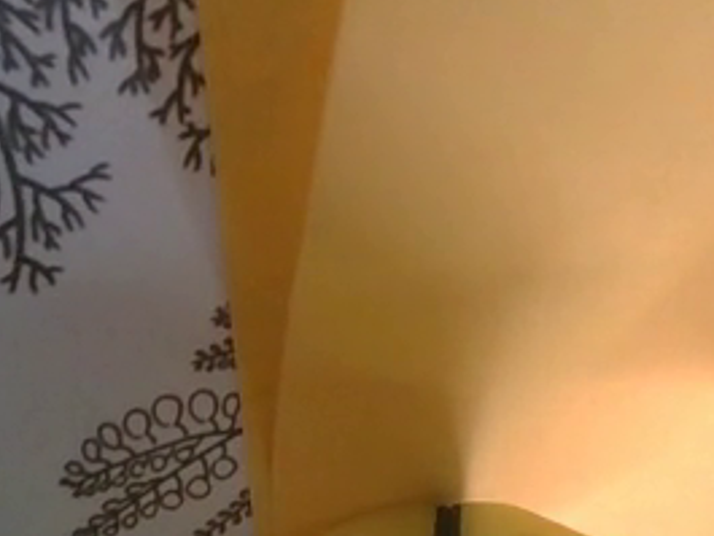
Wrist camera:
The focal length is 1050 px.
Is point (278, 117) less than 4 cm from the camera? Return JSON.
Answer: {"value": false}
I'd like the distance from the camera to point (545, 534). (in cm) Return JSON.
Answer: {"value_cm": 8.4}
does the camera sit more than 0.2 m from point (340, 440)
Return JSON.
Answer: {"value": false}
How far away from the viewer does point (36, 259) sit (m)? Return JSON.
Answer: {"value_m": 0.068}
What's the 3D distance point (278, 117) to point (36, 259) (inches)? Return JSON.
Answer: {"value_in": 0.7}
